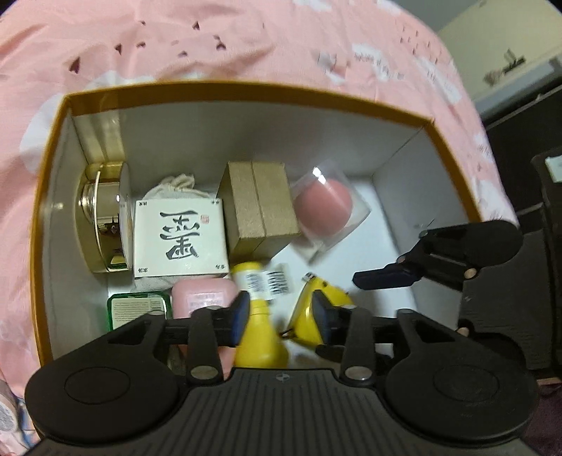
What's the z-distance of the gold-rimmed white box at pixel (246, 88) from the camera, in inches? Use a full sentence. From the viewpoint of this photo, the gold-rimmed white box at pixel (246, 88) is 5.6 inches away.
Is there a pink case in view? yes
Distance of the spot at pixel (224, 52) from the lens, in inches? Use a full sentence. Measured from the camera, the spot at pixel (224, 52) is 7.9 inches away.
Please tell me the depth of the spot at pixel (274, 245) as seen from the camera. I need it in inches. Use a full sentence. From the look of it, the spot at pixel (274, 245) is 7.2 inches from the camera.
